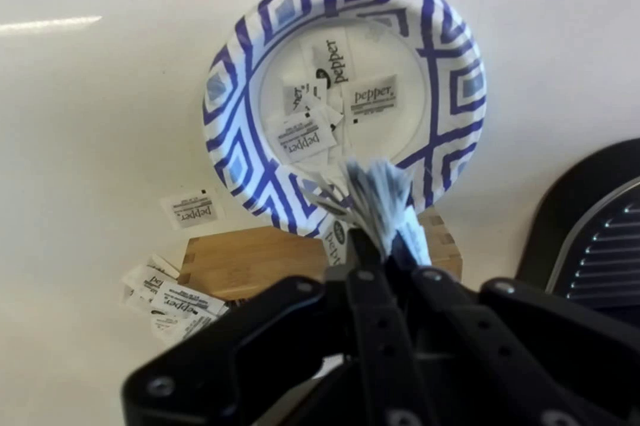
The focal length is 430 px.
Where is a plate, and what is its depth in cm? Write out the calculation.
Pixel: (406, 39)
Edges: (203, 118), (483, 118)
Apparent size = 483 - 203 = 280 px
Real size: about 14.8 cm
Distance from the camera = focal length * real size / apparent size = 430 * 14.8 / 280 = 22.7 cm
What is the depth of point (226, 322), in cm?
10.5
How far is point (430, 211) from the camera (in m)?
0.30
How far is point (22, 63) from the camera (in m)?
0.24
